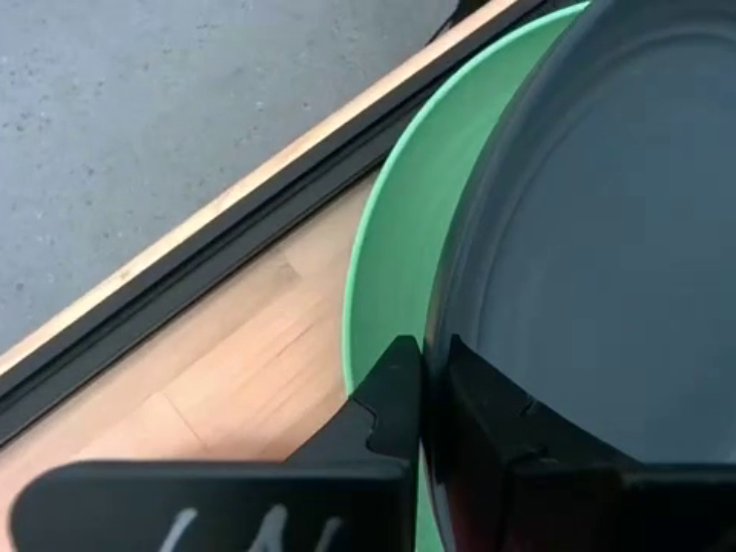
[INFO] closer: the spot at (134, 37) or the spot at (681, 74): spot at (681, 74)
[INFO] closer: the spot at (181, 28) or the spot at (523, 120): spot at (523, 120)
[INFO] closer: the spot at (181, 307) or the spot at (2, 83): spot at (181, 307)
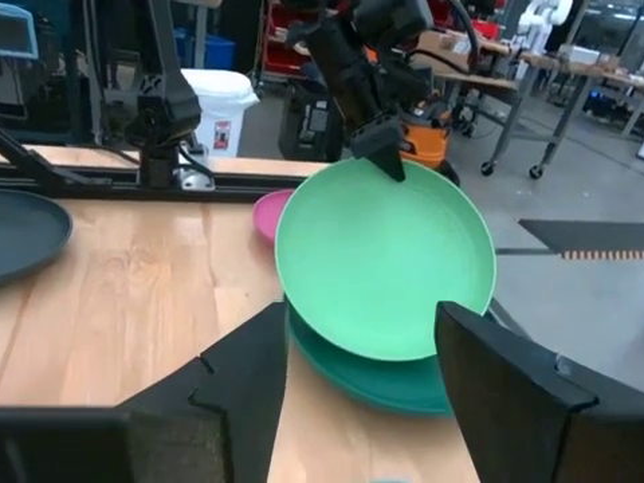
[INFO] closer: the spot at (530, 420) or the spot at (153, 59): spot at (530, 420)
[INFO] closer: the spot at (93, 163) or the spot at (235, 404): spot at (235, 404)
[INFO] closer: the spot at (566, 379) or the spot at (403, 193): spot at (566, 379)
